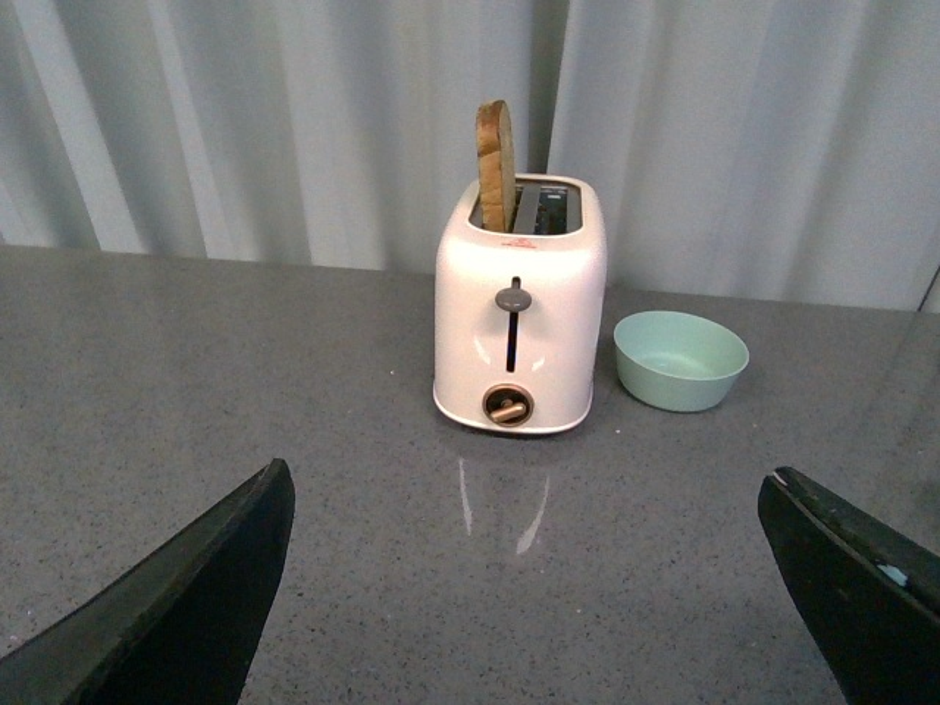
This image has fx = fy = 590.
Right now, the white toaster is 11.6 inches from the gripper tips.
